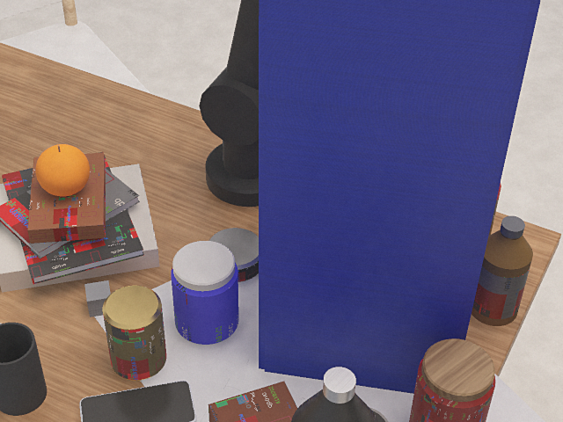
[request] From pixel (169, 55), how far is the jar at (205, 292)?
[reply] Straight line: 1.85 m.
[request] From the bottle at (503, 274), how far is the block at (97, 296)?
[reply] Straight line: 0.55 m.
[request] From pixel (404, 285), how far is pixel (55, 174)?
[reply] Straight line: 0.52 m.
